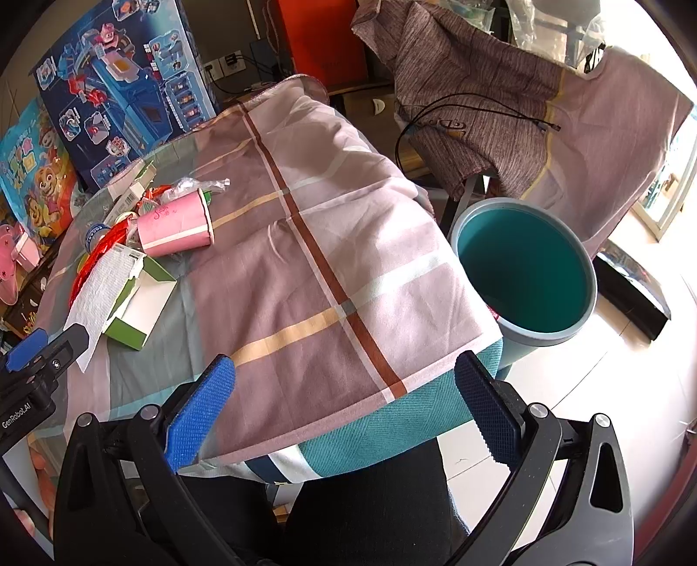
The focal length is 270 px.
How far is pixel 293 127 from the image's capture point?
1.242 ft

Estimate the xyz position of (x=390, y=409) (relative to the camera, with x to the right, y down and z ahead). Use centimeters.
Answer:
(3.2, 9.1, 17.2)

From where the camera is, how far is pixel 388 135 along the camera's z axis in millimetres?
706

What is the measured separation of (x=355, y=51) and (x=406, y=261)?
2.243 feet

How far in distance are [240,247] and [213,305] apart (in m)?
0.070

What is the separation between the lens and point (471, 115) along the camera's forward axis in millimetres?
416

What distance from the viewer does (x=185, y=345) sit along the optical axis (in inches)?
8.93

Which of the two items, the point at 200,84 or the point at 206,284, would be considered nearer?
the point at 206,284

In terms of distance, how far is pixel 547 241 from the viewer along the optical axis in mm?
346

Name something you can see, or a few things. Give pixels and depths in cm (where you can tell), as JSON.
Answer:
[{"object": "pink cup", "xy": [174, 227], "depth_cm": 24.4}, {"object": "towel", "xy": [105, 292]}, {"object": "teal bin", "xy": [527, 270], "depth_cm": 41.0}]

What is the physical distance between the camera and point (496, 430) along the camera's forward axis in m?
0.066

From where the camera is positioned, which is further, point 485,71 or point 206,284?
point 485,71

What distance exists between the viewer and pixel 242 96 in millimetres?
709

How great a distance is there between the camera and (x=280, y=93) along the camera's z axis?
0.477 m

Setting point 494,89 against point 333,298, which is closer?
point 333,298

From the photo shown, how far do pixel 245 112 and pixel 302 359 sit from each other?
0.561m

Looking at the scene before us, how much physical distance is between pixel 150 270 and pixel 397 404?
281 mm

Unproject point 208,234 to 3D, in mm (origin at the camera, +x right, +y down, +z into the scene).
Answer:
(-154, -52, 270)
